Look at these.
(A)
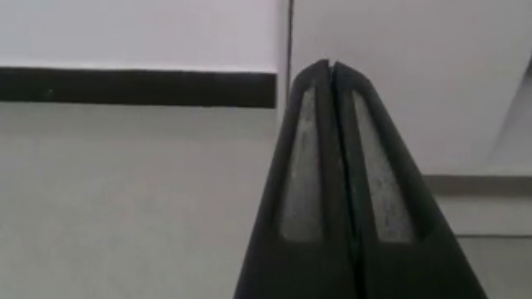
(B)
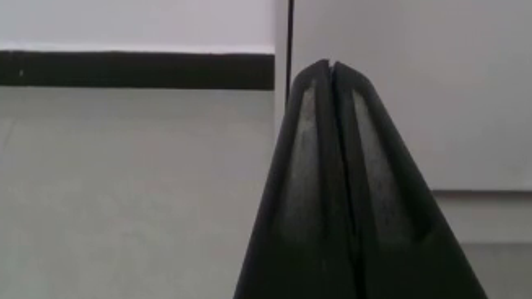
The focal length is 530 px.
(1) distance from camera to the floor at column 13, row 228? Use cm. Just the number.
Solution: 66.1
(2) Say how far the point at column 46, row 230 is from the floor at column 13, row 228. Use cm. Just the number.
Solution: 4.0
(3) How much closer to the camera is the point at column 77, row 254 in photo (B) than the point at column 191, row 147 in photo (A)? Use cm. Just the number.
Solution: 17.3
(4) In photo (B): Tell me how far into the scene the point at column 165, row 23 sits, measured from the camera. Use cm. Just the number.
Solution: 68.7
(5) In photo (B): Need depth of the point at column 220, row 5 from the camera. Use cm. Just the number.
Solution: 66.5
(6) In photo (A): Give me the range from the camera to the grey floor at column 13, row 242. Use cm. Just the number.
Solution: 71.2
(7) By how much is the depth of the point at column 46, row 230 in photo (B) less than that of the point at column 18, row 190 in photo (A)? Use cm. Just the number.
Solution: 10.4
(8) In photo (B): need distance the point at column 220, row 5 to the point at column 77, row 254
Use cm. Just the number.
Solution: 35.0
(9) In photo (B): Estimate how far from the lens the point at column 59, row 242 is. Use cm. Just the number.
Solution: 65.1
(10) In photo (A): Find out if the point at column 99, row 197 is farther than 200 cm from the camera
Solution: No
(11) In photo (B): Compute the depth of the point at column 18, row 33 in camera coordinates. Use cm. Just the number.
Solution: 70.2
